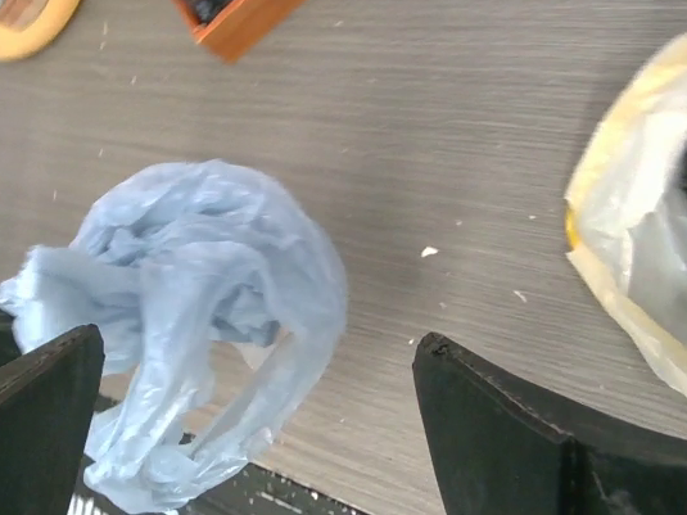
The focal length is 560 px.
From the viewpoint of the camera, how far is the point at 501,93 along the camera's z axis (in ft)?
1.264

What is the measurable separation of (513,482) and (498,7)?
14.36 inches

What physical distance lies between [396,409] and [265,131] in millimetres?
234

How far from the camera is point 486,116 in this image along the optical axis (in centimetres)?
38.8

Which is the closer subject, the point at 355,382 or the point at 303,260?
the point at 303,260

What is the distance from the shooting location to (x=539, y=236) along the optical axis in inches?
14.65

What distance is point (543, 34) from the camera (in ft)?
1.243

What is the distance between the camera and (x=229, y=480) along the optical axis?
43.4cm

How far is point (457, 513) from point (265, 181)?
161 millimetres

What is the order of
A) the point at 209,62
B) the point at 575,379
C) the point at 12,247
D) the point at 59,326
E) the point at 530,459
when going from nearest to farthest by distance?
the point at 530,459 → the point at 59,326 → the point at 575,379 → the point at 209,62 → the point at 12,247

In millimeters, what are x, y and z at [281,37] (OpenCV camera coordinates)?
(-50, -173, 442)

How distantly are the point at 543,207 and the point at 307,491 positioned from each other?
0.261 m

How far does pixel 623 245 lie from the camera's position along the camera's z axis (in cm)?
34.5

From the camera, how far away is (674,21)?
0.356m

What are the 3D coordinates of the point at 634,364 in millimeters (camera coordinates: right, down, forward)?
(170, 64, 351)

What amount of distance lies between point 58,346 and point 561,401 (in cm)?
10.5

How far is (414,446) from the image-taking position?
1.280ft

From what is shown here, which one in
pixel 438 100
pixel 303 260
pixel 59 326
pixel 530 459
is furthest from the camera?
pixel 438 100

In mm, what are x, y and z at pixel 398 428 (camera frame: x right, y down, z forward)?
(37, 120, 394)

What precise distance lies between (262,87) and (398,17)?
115 mm

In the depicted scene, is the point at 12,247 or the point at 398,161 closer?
the point at 398,161

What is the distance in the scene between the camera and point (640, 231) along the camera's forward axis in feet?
1.112

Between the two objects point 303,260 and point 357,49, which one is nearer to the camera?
point 303,260
